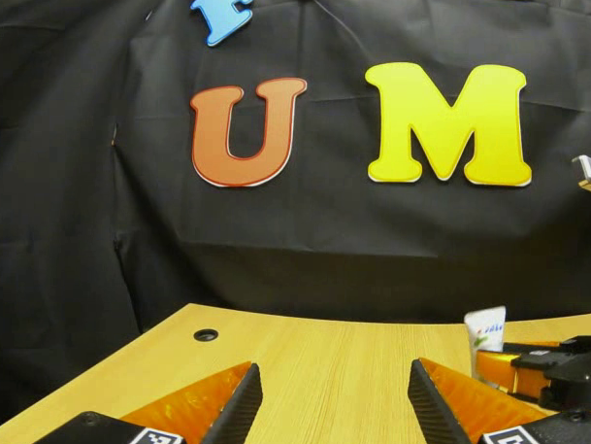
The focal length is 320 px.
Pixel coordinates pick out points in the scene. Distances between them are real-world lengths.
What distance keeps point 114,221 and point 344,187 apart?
0.579m

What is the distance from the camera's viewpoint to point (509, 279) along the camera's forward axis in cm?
53.4

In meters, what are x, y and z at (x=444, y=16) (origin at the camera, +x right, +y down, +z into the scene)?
(0.305, -0.538, 0.490)

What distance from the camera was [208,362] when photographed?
46.5cm

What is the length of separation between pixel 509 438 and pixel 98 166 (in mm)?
862

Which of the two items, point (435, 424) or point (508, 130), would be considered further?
point (508, 130)

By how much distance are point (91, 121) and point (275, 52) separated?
49.6cm

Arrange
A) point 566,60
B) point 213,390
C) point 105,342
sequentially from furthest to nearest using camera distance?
point 105,342 > point 566,60 > point 213,390

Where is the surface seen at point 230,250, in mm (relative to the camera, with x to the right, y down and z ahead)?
(-152, 72, 705)

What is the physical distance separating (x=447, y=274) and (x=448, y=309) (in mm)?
94

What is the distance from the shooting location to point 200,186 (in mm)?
710

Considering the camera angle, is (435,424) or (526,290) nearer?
(435,424)

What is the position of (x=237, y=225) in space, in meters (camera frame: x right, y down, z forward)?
(-0.132, 0.009, 0.694)

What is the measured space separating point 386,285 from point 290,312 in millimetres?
234

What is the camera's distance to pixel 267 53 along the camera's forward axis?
0.646 metres

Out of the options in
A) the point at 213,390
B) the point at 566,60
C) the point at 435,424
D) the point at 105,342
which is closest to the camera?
the point at 435,424

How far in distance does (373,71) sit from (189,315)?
2.359ft

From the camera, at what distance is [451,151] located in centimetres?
54.3

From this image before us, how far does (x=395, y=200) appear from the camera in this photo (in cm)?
59.0

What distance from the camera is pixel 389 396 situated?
359mm

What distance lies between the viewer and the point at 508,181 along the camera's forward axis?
514 mm

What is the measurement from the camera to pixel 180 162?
2.353ft

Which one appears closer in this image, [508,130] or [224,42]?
[508,130]
